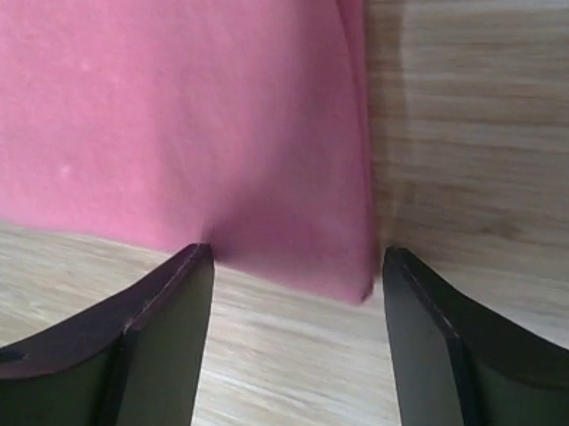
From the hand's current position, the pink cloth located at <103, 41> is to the left.
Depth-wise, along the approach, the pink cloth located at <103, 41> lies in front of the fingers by 4.2 cm.
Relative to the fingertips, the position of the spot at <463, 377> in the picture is lower.
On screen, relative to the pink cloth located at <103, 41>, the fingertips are lower.
